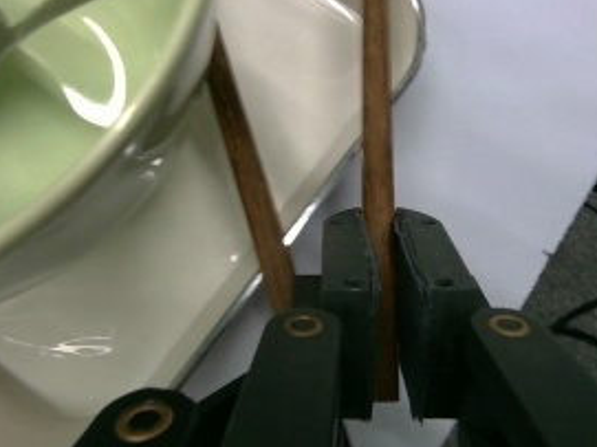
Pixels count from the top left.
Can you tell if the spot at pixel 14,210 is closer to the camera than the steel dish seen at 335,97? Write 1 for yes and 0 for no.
1
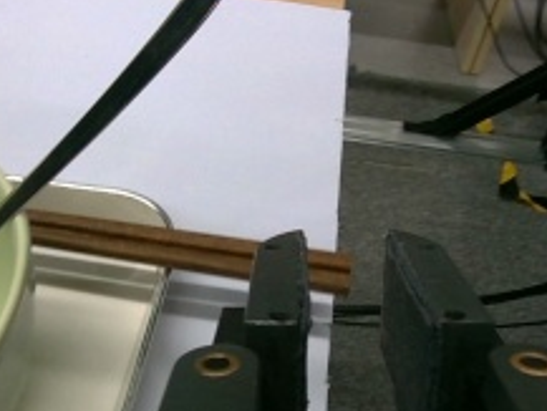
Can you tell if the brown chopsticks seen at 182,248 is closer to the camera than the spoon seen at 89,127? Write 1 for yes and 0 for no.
0
